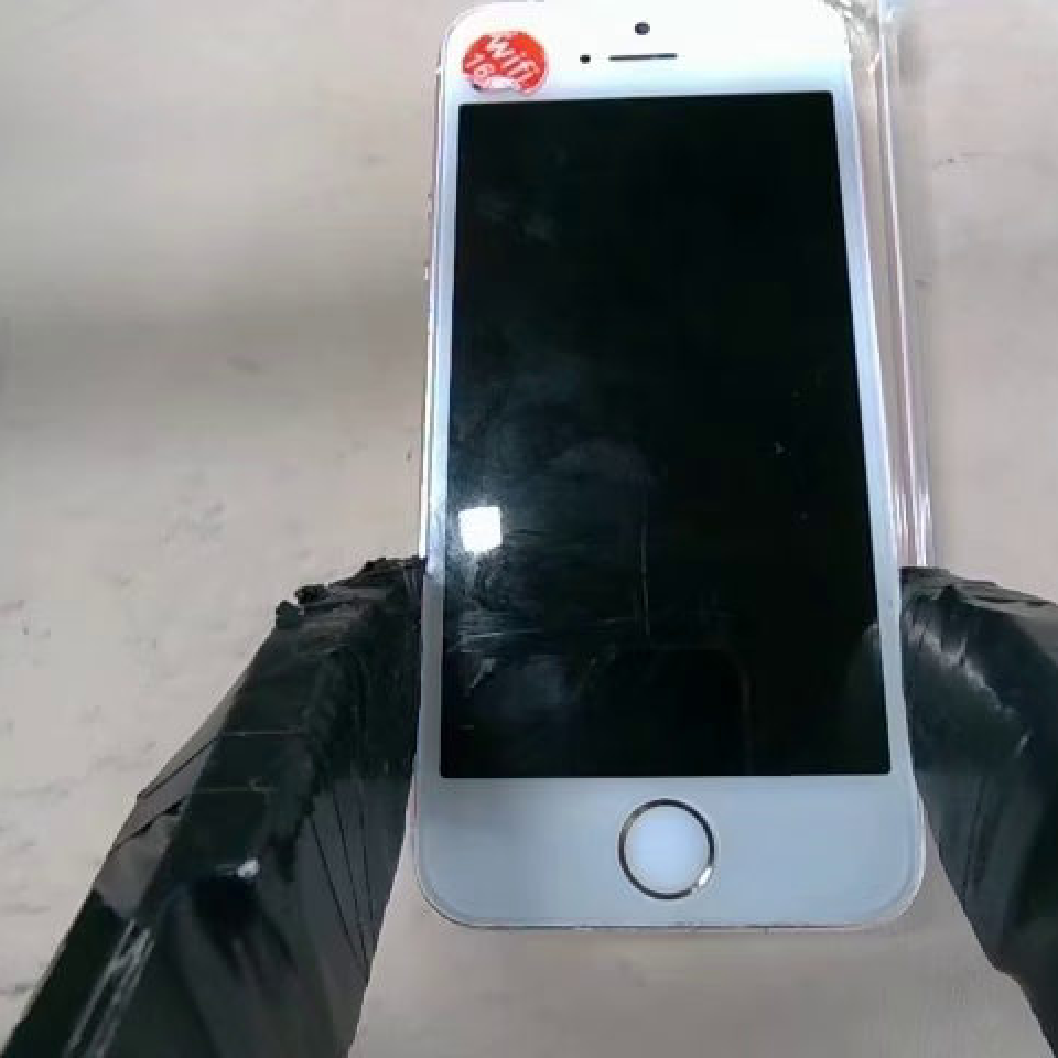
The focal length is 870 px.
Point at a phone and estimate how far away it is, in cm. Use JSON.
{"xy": [664, 726], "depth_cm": 9.6}
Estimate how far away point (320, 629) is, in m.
0.080
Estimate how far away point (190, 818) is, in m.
0.060
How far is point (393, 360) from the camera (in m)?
0.122
